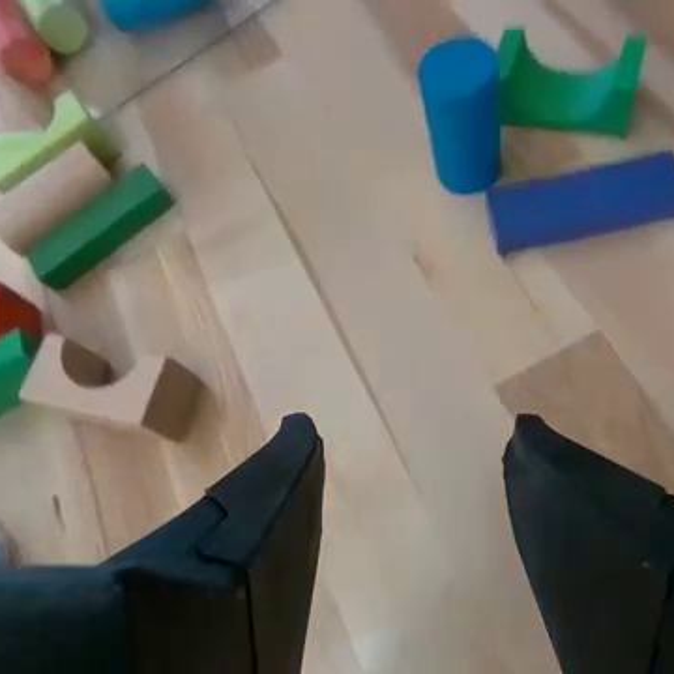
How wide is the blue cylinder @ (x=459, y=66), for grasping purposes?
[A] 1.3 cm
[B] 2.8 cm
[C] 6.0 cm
B
